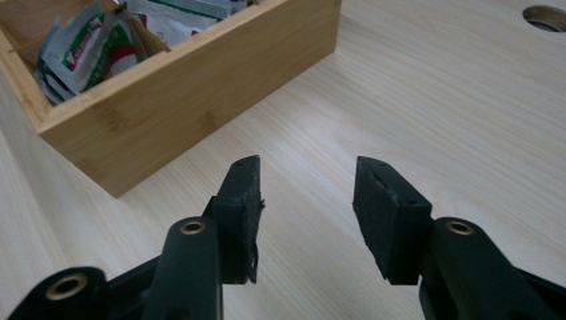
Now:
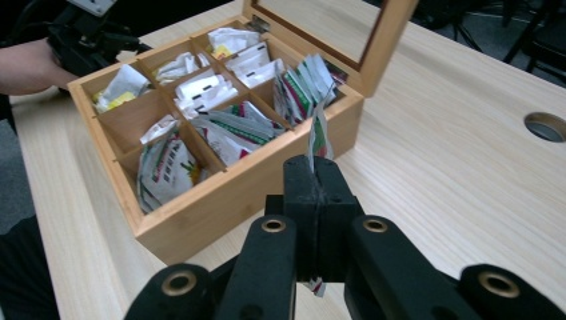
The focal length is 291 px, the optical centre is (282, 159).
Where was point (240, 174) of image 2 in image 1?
[191, 52]
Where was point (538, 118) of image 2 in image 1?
[536, 14]
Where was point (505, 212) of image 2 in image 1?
[513, 104]
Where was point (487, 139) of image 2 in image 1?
[485, 34]
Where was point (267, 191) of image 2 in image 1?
[232, 94]
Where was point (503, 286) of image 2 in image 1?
on the gripper
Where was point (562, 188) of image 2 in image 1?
out of view
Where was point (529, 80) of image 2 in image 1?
out of view
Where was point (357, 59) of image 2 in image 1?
out of view
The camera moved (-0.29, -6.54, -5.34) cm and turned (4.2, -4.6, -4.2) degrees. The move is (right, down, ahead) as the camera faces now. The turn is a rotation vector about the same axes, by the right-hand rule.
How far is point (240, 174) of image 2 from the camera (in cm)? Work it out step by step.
Same point in image 1: (191, 52)
Lens distortion: small
Without the rotation = (191, 52) rotated by (-4.2, 4.6, 4.2) degrees = (225, 72)
Disparity in y = 72 - 174 = -102 px
Pixels from centre = 72 - 159 = -87 px
Depth = (focal length * move down - pixels from centre * move ahead) / disparity = (291 * (-6.54) - (-87) * (-5.34)) / (-102) = (-1903.14 - 464.58) / (-102) = -2367.72 / (-102) = 23.2 cm
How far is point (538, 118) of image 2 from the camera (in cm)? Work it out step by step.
Same point in image 1: (536, 14)
Lens distortion: small
Without the rotation = (536, 14) rotated by (-4.2, 4.6, 4.2) degrees = (581, 50)
Disparity in y = 50 - 118 = -68 px
Pixels from centre = 50 - 159 = -109 px
Depth = (focal length * move down - pixels from centre * move ahead) / disparity = (291 * (-6.54) - (-109) * (-5.34)) / (-68) = (-1903.14 - 582.06) / (-68) = -2485.2 / (-68) = 36.5 cm
